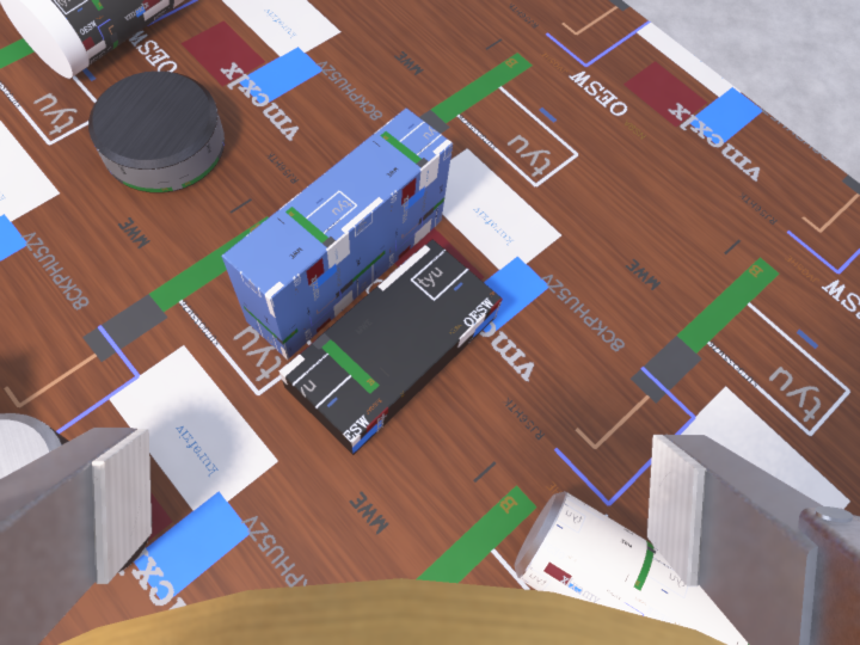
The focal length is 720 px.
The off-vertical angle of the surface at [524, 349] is 90°.
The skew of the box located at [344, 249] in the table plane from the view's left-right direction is 48°.
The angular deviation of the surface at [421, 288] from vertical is 90°.
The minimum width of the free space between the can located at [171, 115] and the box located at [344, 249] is 10 cm.
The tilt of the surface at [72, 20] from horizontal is 56°.
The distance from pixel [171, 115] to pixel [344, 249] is 18 cm.
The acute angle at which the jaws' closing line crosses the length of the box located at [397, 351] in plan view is 47°.
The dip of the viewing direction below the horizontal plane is 65°.
